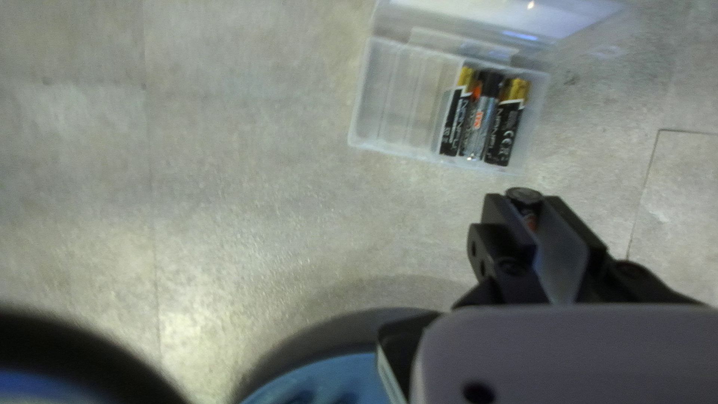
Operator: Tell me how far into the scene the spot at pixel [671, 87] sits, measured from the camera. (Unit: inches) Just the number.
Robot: 9.3
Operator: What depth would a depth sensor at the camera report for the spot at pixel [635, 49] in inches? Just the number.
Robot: 9.0
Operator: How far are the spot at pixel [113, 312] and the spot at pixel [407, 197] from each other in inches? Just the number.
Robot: 8.1
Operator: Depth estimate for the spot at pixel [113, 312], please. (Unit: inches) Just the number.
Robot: 10.2
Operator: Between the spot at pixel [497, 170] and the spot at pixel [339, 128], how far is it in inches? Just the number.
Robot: 4.0
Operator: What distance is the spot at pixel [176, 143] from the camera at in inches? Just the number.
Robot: 9.2
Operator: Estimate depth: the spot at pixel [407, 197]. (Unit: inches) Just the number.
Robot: 9.7
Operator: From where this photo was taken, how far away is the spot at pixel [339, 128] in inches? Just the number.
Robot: 9.2
